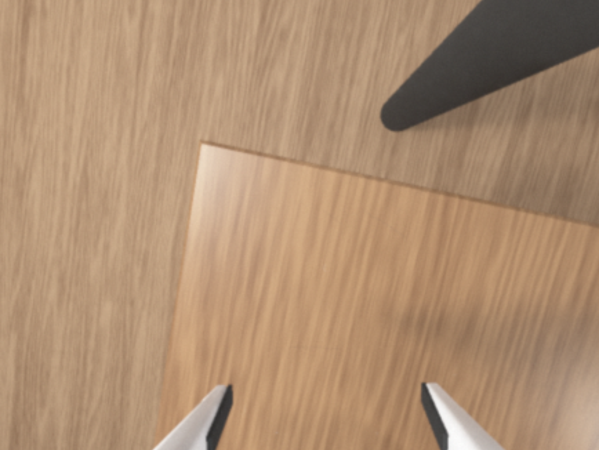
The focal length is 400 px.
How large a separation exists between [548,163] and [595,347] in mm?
976

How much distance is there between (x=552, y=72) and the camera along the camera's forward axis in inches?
39.06

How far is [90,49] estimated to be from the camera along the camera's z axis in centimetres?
107.4

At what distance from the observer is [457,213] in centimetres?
21.5

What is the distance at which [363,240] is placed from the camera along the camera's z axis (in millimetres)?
221

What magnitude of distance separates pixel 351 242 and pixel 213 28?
0.99 m

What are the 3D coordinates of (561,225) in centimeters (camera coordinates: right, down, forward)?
(14.6, 0.0, 21.2)

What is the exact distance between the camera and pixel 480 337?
22.5 cm

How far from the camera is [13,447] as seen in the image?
127.7 centimetres

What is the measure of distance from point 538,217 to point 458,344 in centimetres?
8.5

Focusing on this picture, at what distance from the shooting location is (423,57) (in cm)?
101.2

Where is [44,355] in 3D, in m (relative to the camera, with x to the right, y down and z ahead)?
(-0.737, 0.382, 1.220)

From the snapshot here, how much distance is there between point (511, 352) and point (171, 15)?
1110 millimetres

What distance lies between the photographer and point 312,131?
1062mm

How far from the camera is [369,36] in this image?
1.01 meters

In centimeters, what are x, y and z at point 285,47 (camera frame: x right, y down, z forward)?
(-3.1, -45.3, 103.6)
